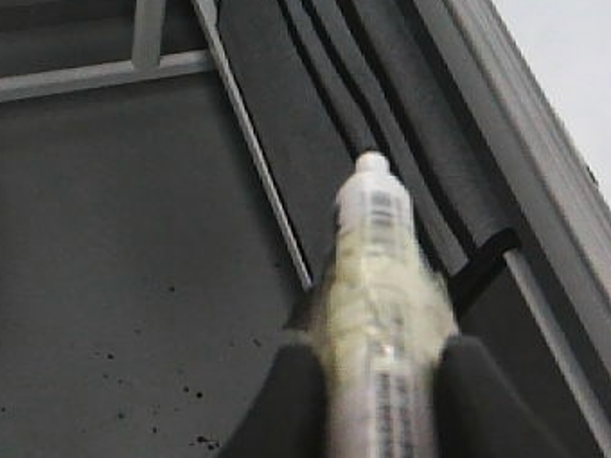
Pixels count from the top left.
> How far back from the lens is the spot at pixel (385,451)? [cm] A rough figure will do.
10
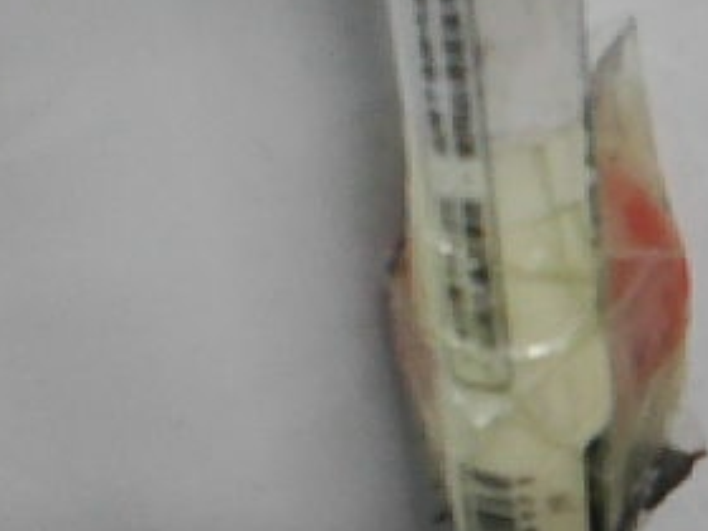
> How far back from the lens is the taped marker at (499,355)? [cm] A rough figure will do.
9
